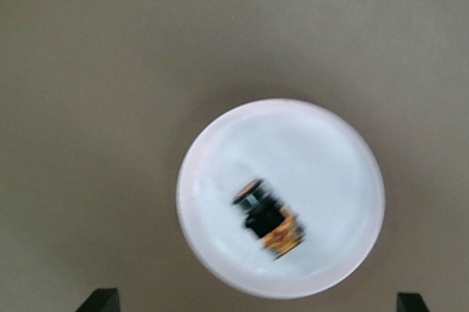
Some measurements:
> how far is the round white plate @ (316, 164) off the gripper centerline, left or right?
0.03 metres right.
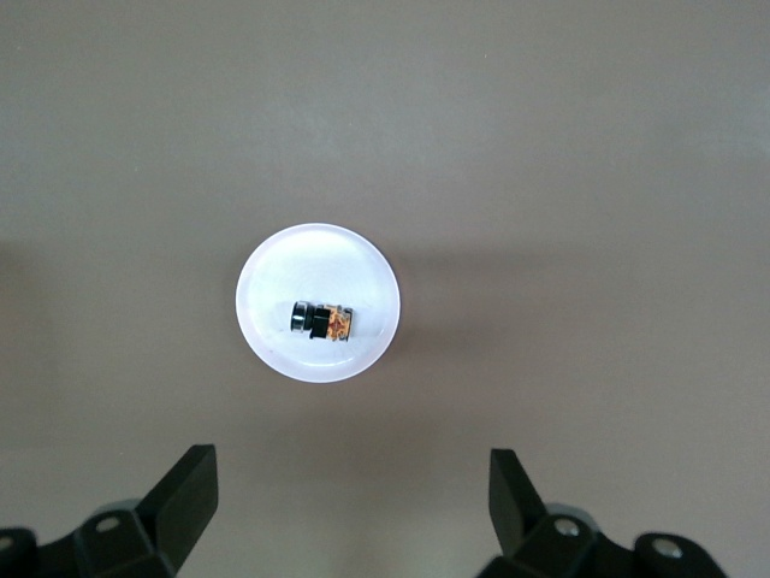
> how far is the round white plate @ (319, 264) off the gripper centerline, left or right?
0.06 metres left.
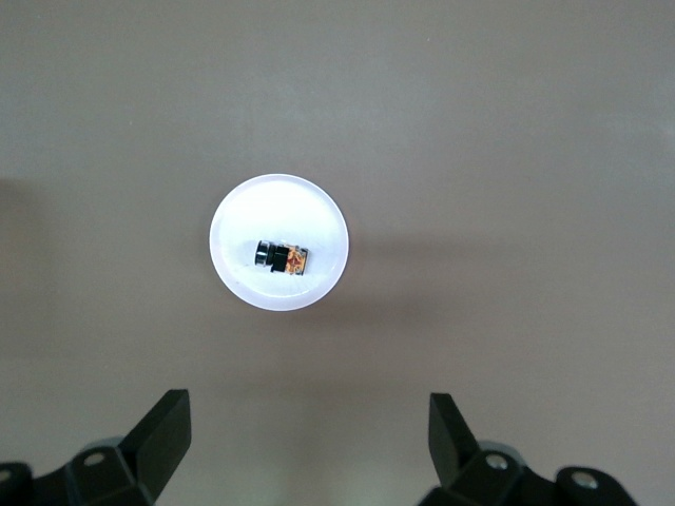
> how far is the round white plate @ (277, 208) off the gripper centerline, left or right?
0.07 metres left.
